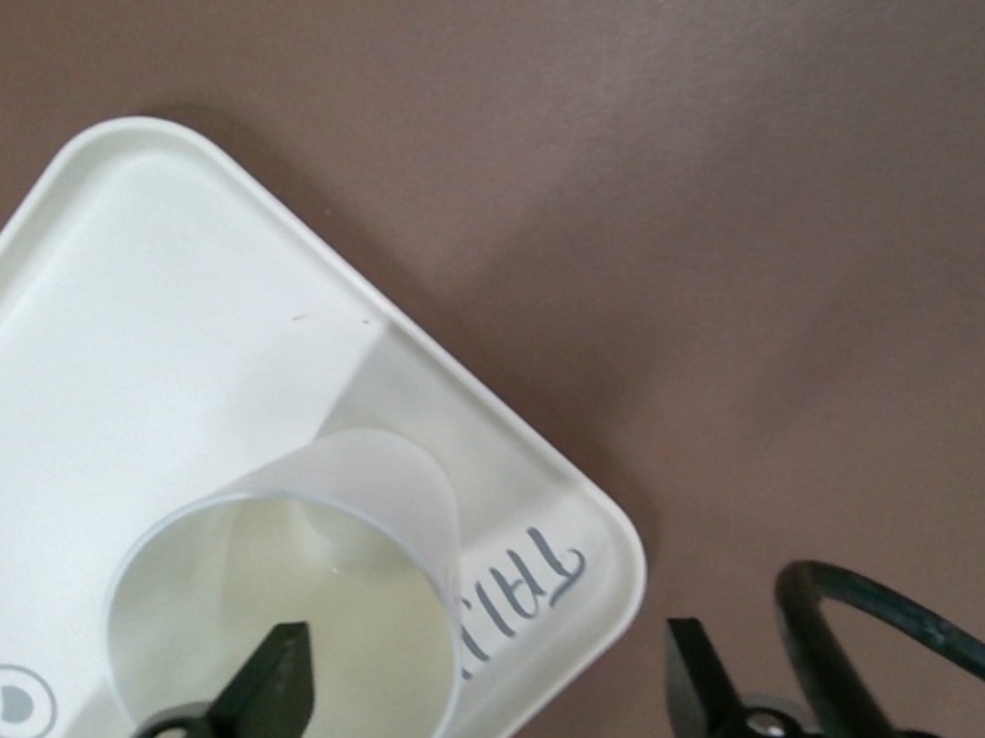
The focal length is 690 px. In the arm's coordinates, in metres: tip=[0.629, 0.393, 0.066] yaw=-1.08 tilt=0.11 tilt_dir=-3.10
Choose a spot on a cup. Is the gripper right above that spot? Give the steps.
Cup: pixel (336, 539)
Spot straight below the gripper: (506, 525)
Offset right in the picture ~ -0.056 m
Offset up in the picture ~ -0.004 m
Picture right, in the arm's axes = (cos(yaw), sin(yaw)) = (cos(-1.08), sin(-1.08)) = (0.471, -0.882)
Picture up, in the arm's axes = (-sin(yaw), cos(yaw)) = (0.882, 0.471)
Move = offset right * picture right + offset up * picture up = -0.056 * (0.471, -0.882) + (-0.004) * (0.882, 0.471) = (-0.030, 0.048) m
Target = tip + move = (0.629, 0.393) + (-0.030, 0.048) = (0.599, 0.441) m
Distance to move = sqrt((-0.030)**2 + 0.048**2) = 0.057 m
Lined up (within 0.02 m)? 0.057 >= 0.02, so no
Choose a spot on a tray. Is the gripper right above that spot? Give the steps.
Tray: pixel (162, 335)
Spot straight below the gripper: (506, 525)
Offset right in the picture ~ -0.106 m
Offset up in the picture ~ 0.066 m
Picture right, in the arm's axes = (cos(yaw), sin(yaw)) = (cos(-1.08), sin(-1.08)) = (0.471, -0.882)
Picture up, in the arm's axes = (-sin(yaw), cos(yaw)) = (0.882, 0.471)
Move = offset right * picture right + offset up * picture up = -0.106 * (0.471, -0.882) + 0.066 * (0.882, 0.471) = (0.008, 0.125) m
Target = tip + move = (0.629, 0.393) + (0.008, 0.125) = (0.637, 0.518) m
Distance to move = sqrt(0.008**2 + 0.125**2) = 0.125 m
Lined up (within 0.02 m)? 0.125 >= 0.02, so no
